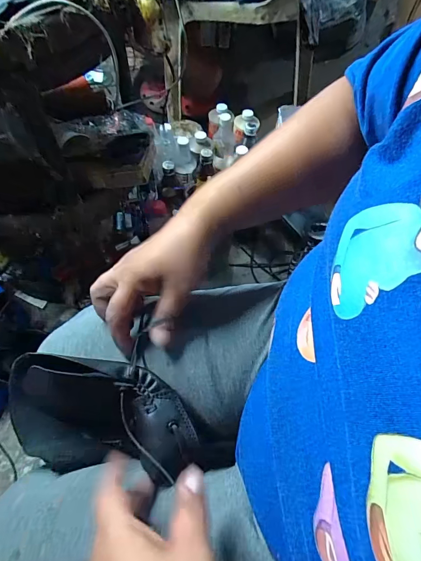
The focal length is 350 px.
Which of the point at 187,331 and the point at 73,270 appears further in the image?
the point at 73,270

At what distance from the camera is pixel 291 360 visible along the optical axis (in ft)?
0.701

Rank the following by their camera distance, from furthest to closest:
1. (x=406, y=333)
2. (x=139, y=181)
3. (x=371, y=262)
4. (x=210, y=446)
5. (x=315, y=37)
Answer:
(x=315, y=37) > (x=139, y=181) > (x=210, y=446) > (x=371, y=262) > (x=406, y=333)

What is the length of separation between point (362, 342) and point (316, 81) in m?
1.519

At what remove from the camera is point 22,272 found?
30.51 inches

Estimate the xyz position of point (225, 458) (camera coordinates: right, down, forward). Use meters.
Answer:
(0.014, 0.158, 0.318)

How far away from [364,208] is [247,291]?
219mm

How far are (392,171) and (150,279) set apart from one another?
20.5 centimetres

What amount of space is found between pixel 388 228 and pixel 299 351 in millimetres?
92

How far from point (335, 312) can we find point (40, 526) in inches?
10.65

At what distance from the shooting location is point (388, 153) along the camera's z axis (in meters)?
0.166

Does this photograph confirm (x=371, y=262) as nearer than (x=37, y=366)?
Yes

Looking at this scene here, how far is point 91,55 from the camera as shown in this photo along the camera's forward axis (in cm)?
44.6

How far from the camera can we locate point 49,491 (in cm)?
29.4

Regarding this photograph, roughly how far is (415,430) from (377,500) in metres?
0.033

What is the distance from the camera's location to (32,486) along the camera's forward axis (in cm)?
30.3

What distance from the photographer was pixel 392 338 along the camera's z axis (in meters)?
0.133

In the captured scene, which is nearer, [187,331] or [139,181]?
[187,331]

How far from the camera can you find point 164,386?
0.313m

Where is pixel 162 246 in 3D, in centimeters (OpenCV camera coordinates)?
(-4.1, -3.1, 30.7)

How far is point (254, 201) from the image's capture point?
311 millimetres

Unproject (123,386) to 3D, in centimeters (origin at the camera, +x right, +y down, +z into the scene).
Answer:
(-7.3, 8.9, 30.4)

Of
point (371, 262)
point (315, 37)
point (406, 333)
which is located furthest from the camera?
point (315, 37)
